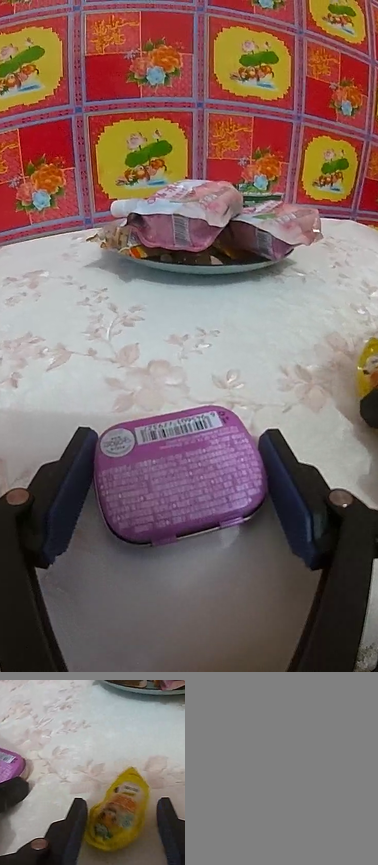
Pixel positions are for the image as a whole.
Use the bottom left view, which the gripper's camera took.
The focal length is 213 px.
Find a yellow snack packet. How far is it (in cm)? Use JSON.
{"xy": [119, 816], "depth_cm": 10.4}
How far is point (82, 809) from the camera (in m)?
0.10
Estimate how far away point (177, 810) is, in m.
0.13
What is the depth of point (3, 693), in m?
0.29
